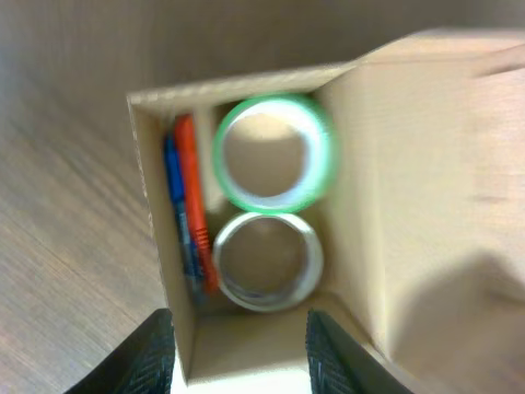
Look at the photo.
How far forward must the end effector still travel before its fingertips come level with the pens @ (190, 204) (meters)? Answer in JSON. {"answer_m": 0.20}
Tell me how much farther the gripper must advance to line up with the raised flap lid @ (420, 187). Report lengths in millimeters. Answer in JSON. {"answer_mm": 156}
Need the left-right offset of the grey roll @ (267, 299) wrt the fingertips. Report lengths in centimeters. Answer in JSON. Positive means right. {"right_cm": 2}
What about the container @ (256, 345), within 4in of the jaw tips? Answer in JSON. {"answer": false}
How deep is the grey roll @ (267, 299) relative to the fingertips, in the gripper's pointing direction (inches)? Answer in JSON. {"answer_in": 7}
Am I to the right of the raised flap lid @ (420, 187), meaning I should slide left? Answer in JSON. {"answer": false}
